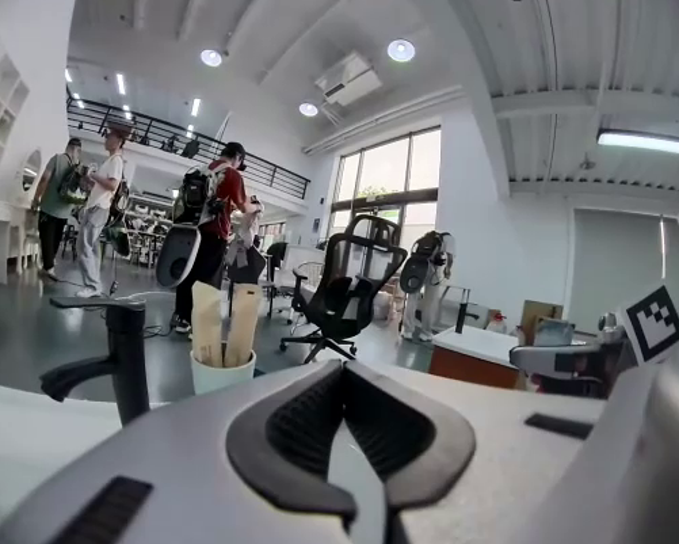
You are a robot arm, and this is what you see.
farther target (the spot at pixel (372, 177), the spot at pixel (426, 139)) = spot at pixel (372, 177)
the spot at pixel (206, 208) depth (feet) = 3.9
3D distance between the spot at pixel (267, 178) and the spot at pixel (372, 177) (feet) = 10.5
true distance the spot at pixel (206, 208) to the spot at pixel (426, 139) (feet) = 17.7
distance from camera to the spot at pixel (206, 175) (feet) = 3.7
more distant of the spot at pixel (267, 178) / the spot at pixel (160, 301) = spot at pixel (267, 178)
the spot at pixel (446, 300) z distance from camera (feet) = 9.6
